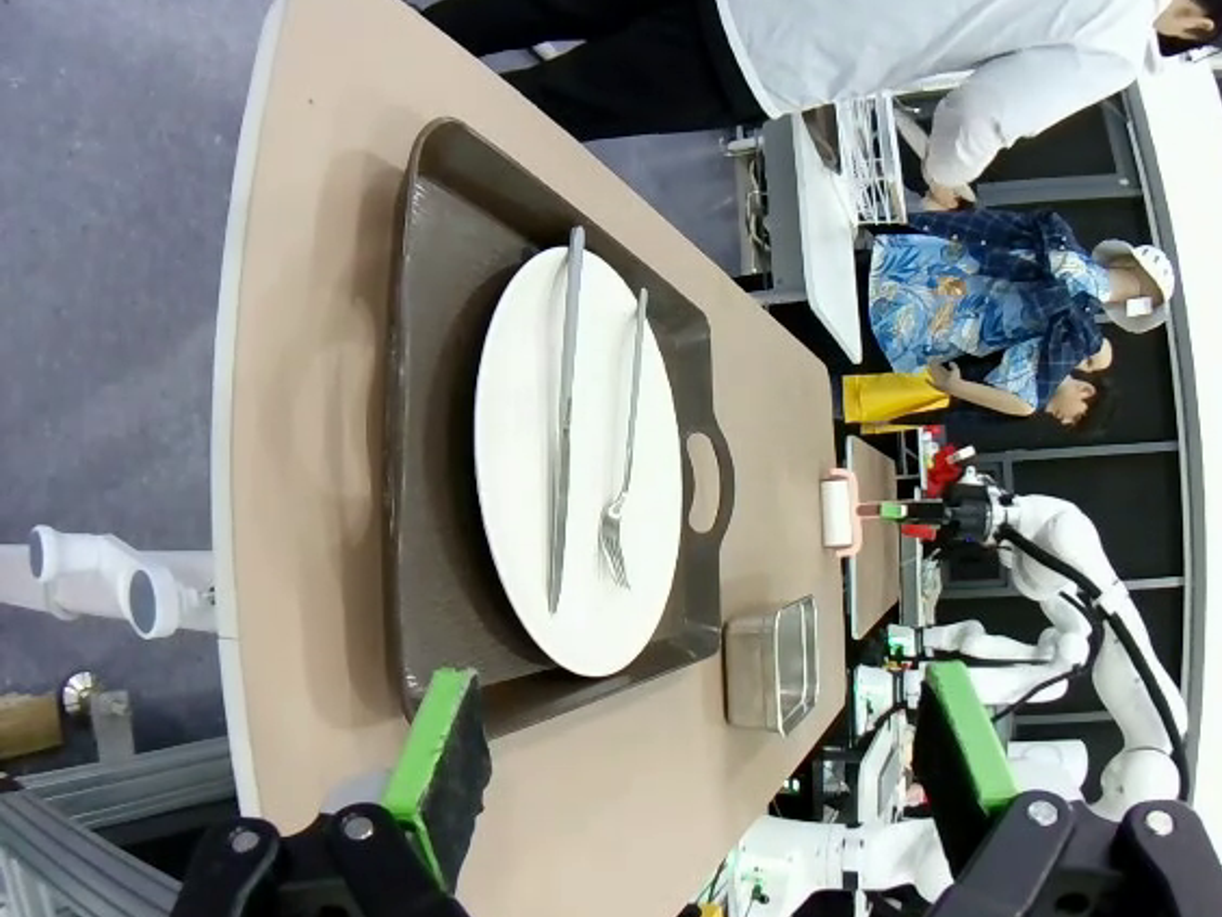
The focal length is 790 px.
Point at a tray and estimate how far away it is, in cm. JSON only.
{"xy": [473, 215], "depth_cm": 39.6}
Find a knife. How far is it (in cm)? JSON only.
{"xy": [575, 239], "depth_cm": 44.1}
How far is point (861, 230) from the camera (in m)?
2.057
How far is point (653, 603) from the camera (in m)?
0.531
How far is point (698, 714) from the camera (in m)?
0.659
